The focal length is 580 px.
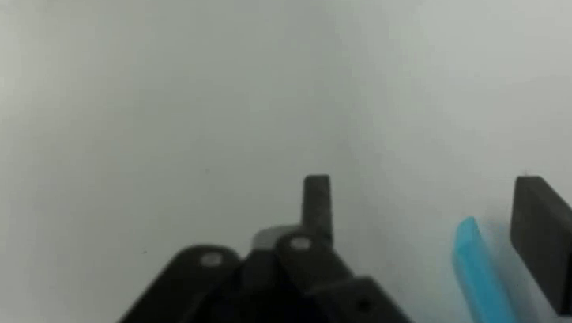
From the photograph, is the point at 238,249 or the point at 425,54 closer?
the point at 425,54

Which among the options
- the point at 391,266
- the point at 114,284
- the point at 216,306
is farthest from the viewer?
the point at 114,284

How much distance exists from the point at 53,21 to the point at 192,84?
0.08 m

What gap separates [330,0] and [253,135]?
66 mm

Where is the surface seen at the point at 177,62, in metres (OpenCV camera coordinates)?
(-0.048, -0.044, 0.255)

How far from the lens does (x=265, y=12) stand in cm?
23.7

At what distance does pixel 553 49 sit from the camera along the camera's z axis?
204 millimetres

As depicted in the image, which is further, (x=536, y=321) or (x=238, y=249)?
(x=238, y=249)

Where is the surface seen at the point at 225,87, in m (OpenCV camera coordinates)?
(-0.026, -0.032, 0.250)

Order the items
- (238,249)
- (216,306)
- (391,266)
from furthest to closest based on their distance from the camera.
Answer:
(238,249), (391,266), (216,306)

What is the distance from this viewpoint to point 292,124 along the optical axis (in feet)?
0.80

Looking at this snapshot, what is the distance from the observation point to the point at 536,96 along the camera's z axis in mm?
210

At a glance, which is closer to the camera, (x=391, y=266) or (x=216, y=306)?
(x=216, y=306)

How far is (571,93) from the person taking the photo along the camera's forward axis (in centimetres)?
20.6

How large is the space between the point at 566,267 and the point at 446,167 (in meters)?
0.10

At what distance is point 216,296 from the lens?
0.359 feet

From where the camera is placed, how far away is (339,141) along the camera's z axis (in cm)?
23.9

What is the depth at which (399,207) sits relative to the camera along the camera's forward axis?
9.31 inches

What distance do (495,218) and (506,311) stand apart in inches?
1.38

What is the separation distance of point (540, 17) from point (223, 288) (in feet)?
0.52

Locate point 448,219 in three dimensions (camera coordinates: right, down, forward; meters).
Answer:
(0.065, 0.023, 0.231)

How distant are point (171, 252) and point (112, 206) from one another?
3.7cm

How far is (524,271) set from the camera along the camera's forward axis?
22.6 centimetres
